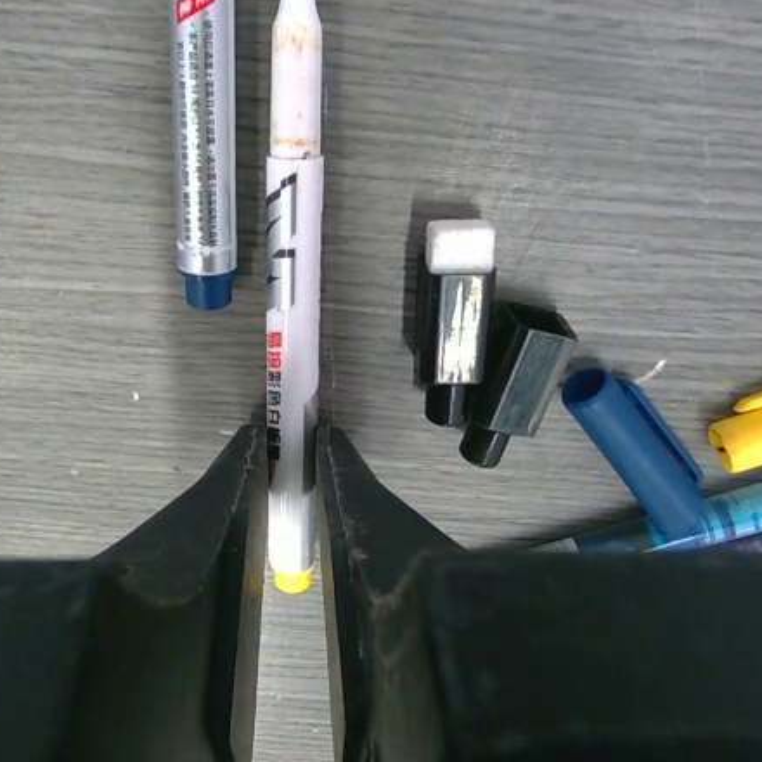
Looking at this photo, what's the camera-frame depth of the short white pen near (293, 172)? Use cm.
11.6 centimeters.

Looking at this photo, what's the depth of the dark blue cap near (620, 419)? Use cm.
13.5 centimeters.

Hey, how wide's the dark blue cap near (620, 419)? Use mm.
15 millimeters.

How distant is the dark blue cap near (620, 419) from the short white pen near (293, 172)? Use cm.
8.1 centimeters.

